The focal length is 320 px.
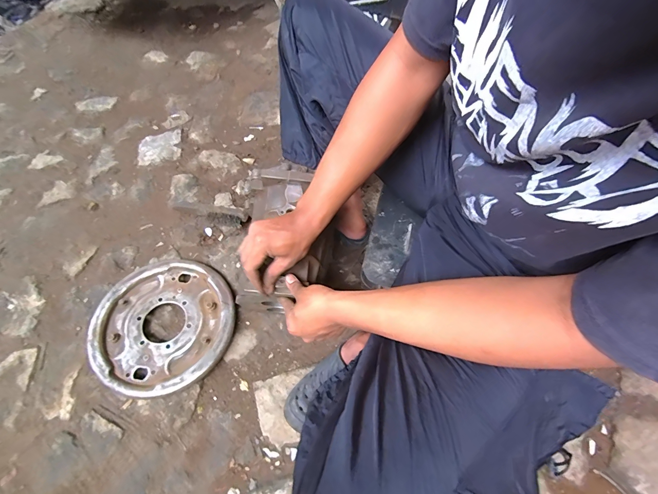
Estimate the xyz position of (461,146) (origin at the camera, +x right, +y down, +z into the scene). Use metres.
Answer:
(0.170, -0.129, 0.407)

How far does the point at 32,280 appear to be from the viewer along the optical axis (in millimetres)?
780

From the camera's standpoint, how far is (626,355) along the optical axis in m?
0.205

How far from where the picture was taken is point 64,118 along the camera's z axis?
3.523 ft

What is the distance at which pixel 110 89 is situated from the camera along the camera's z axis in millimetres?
1155

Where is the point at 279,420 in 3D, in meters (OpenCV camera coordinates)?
(-0.098, 0.344, 0.633)

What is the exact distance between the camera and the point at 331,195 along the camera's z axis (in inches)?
18.05

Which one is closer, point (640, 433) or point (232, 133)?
point (640, 433)

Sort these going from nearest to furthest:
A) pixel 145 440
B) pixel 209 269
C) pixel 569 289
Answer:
pixel 569 289 < pixel 145 440 < pixel 209 269

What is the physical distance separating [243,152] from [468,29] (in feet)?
2.715

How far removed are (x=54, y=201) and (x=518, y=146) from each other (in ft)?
3.704

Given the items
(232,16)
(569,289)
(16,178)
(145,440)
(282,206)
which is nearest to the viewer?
(569,289)

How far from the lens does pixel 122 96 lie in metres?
1.141

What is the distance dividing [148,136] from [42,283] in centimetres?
52.1

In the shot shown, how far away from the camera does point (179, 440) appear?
2.035 feet

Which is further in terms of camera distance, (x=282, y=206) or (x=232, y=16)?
(x=232, y=16)

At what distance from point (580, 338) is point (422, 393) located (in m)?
0.131

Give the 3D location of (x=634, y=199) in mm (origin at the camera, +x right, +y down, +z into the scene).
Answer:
(173, -27, 180)

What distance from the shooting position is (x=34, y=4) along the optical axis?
5.735 feet

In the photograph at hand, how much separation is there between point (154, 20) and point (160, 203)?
40.02 inches

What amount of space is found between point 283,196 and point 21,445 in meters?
0.699

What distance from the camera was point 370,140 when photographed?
415 millimetres
